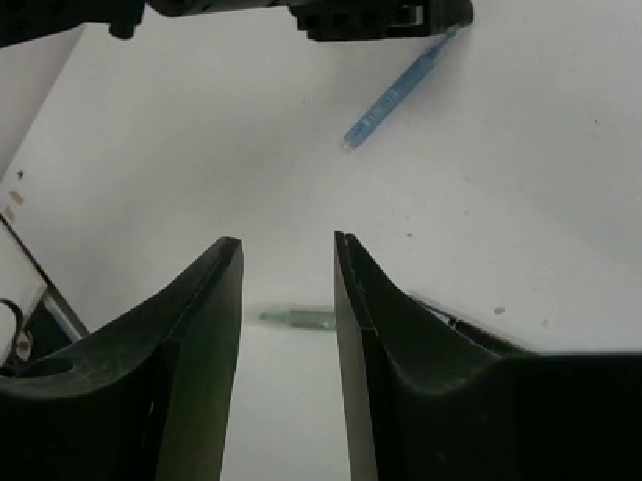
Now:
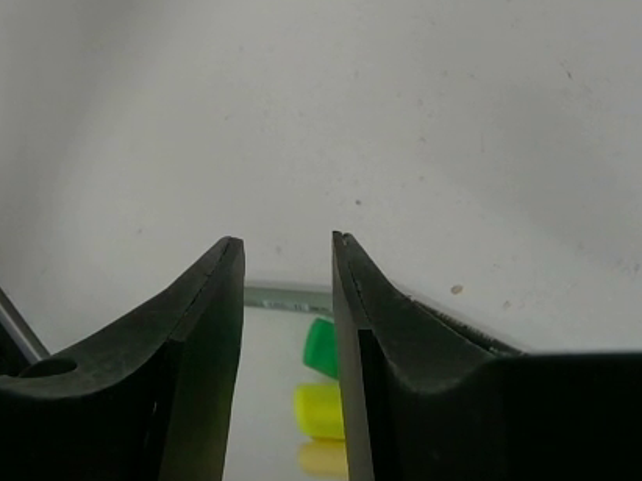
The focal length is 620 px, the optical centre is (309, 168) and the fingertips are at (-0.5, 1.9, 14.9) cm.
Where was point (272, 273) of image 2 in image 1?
[331, 299]
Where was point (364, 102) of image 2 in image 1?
[415, 147]
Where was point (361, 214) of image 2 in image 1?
[412, 245]
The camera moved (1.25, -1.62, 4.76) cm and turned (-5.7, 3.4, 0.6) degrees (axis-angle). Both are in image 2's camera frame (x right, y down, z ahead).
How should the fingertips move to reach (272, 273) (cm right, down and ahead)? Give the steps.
In image 1: (331, 299)
Lens distortion: small
Without the rotation = (331, 299) rotated by (5.7, -3.4, -0.6) degrees = (295, 236)
Shift in y = 236 - 273 = -37 px
Pixels from centre = 236 - 168 = 68 px
Depth = (focal length * move down - pixels from centre * move ahead) / shift = (620 * (-1.62) - 68 * 4.76) / (-37) = (-1004.4 - 323.68) / (-37) = -1328.08 / (-37) = 35.9 cm
Right of the camera = (x - centre x) * depth / focal length = (272 - 309) * 35.9 / 620 = -2.1 cm
Down from the camera = (y - centre y) * depth / focal length = (273 - 168) * 35.9 / 620 = 6.1 cm
Offset = (right, down, depth) - fingertips = (-2.1, 6.1, 35.9) - (-0.5, 1.9, 14.9) = (-1.6, 4.2, 21.0) cm
Between the fingers? no
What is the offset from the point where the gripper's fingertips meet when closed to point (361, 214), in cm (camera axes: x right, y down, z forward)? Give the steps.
In image 1: (412, 245)
Lens distortion: small
Without the rotation = (412, 245) rotated by (5.7, -3.4, -0.6) degrees = (374, 182)
Shift in y = 182 - 214 = -32 px
Pixels from centre = 182 - 168 = 14 px
Depth = (focal length * move down - pixels from centre * move ahead) / shift = (620 * (-1.62) - 14 * 4.76) / (-32) = (-1004.4 - 66.64) / (-32) = -1071.04 / (-32) = 33.5 cm
Right of the camera = (x - centre x) * depth / focal length = (361 - 309) * 33.5 / 620 = 2.8 cm
Down from the camera = (y - centre y) * depth / focal length = (214 - 168) * 33.5 / 620 = 2.5 cm
Offset = (right, down, depth) - fingertips = (2.8, 2.5, 33.5) - (-0.5, 1.9, 14.9) = (3.3, 0.6, 18.6) cm
Between the fingers? no
